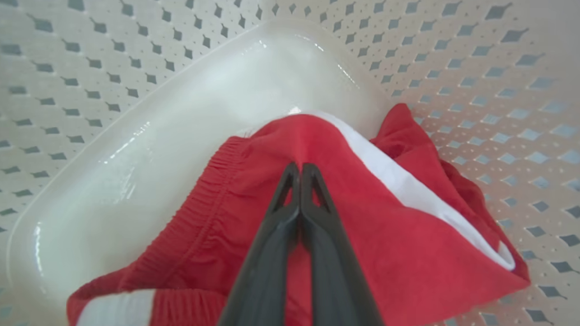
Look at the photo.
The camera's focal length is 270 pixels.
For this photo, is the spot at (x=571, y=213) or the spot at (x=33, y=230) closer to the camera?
the spot at (x=571, y=213)
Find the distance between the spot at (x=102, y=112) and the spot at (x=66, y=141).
approx. 0.02 metres
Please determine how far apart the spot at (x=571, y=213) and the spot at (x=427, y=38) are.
approx. 0.11 metres
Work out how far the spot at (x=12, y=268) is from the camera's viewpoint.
approx. 0.14 metres
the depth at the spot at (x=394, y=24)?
approx. 0.14 metres
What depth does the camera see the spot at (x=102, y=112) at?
approx. 0.14 metres
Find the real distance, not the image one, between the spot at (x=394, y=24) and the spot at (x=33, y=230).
approx. 0.23 metres
